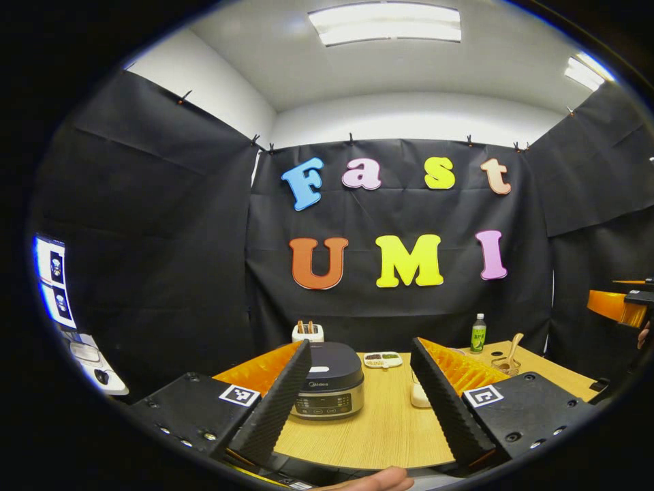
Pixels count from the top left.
<question>Is it the spot at pixel 515,230 or the dark rice cooker near 330,385 that's closer to the camera?</question>
<answer>dark rice cooker near 330,385</answer>
<question>Give me the range from the camera to the spot at pixel 426,157. [mm] Digits only.</question>
<answer>1140</answer>
<question>Assess if the spot at pixel 283,122 is at a larger distance from the camera than the white toaster-like box near 308,332. Yes or no?</question>
<answer>yes</answer>
<question>whether the spot at pixel 462,247 is farther from the viewer than the spot at pixel 381,100
Yes or no?</question>
<answer>no</answer>
<question>What's the distance from my viewpoint to the spot at pixel 377,337 (mm)? Digits only.</question>
<answer>1007</answer>
<question>Let me know the depth of the spot at pixel 309,202. [mm] Digits only.</question>
<answer>1246</answer>
<question>Measure how far the dark rice cooker near 330,385 and the white toaster-like box near 308,332 are from each other. [mm] Digits only.</question>
<answer>483</answer>
